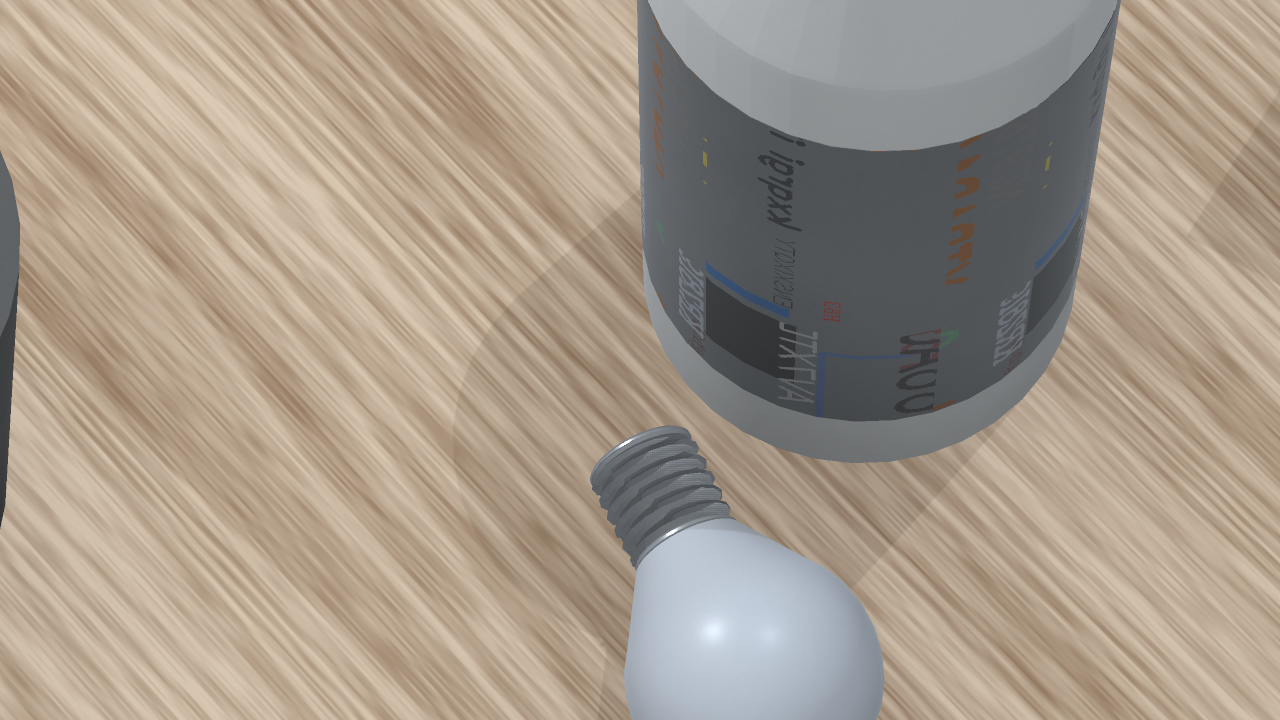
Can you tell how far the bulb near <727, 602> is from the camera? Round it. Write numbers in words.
Sixty-nine centimetres.
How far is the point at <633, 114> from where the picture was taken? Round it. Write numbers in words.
Seventy-seven centimetres.
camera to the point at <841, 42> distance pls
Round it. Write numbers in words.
Sixty-three centimetres.
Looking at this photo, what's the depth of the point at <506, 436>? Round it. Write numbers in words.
Seventy-four centimetres.
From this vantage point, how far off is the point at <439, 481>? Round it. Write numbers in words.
Seventy-four centimetres.
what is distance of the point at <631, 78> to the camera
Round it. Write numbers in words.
Seventy-seven centimetres.
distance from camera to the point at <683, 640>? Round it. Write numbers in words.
Sixty-nine centimetres.
